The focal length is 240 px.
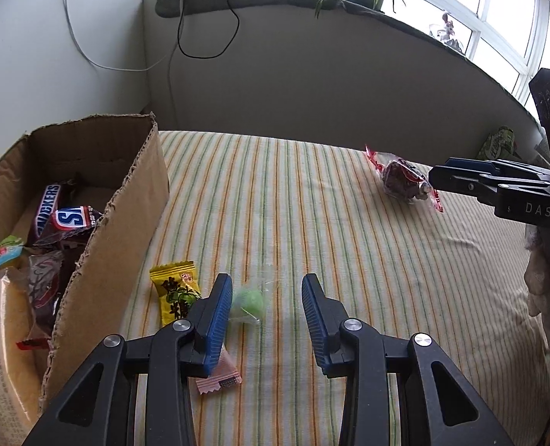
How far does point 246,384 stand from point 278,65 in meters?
0.59

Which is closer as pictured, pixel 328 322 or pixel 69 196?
pixel 328 322

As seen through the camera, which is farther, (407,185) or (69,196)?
(407,185)

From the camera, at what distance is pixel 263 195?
0.18 metres

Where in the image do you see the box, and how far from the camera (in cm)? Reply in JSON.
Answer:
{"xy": [117, 232], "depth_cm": 8.8}

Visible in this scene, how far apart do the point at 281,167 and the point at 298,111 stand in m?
0.44

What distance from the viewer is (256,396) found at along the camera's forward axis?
9.6 centimetres

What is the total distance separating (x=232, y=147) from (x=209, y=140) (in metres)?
0.03

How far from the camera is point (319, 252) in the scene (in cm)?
15.6

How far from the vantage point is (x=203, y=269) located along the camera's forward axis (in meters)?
0.14

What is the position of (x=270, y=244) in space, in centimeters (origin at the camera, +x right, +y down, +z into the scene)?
(-0.3, 1.4, 15.5)

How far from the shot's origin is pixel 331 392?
100 millimetres

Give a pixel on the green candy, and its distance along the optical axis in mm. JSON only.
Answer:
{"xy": [249, 304], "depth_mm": 120}

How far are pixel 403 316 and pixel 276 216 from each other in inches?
4.49

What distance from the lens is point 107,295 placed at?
0.274 ft

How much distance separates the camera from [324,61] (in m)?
0.47

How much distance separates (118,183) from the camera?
160 mm

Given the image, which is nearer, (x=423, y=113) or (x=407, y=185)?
(x=407, y=185)

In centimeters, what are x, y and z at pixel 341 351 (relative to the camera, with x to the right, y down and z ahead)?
(2.3, 4.4, 7.1)
